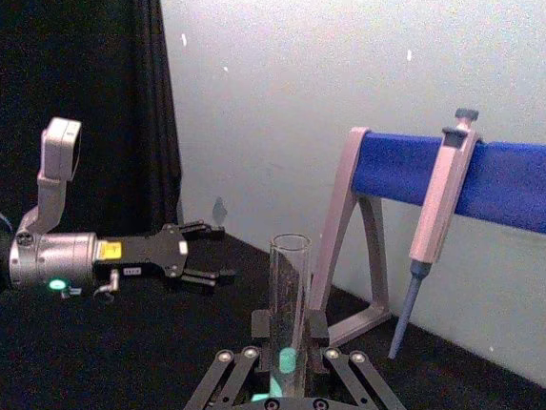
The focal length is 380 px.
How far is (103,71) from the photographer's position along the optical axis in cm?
92.8

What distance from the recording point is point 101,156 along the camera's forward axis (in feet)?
3.14

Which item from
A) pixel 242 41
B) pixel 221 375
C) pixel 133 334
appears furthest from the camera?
pixel 242 41

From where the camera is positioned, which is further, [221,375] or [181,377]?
[181,377]

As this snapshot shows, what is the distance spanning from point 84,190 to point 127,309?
50.8 cm

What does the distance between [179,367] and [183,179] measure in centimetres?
67.6

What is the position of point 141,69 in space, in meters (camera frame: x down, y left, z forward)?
(-0.355, 0.343, 0.970)

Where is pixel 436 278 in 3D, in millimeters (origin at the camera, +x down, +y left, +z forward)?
(98, -217, 497)

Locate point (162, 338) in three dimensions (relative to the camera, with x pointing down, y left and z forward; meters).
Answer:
(0.174, 0.143, 0.485)

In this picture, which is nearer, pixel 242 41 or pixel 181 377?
pixel 181 377

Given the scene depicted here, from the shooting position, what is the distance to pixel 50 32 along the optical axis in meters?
0.84

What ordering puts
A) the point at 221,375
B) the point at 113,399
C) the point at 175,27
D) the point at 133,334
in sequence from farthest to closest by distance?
the point at 175,27 > the point at 133,334 > the point at 113,399 > the point at 221,375

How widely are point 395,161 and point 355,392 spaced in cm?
30.9

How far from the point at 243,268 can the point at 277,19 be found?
0.45m

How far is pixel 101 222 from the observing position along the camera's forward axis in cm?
98.7

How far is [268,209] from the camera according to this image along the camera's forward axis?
764mm

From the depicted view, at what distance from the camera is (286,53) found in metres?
0.65

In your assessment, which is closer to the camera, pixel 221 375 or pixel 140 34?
pixel 221 375

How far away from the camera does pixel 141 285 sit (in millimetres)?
630

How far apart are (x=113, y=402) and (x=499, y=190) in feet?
1.36

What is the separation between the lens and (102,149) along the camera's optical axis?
37.67 inches

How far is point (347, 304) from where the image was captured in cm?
58.2

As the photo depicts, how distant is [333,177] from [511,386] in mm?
357
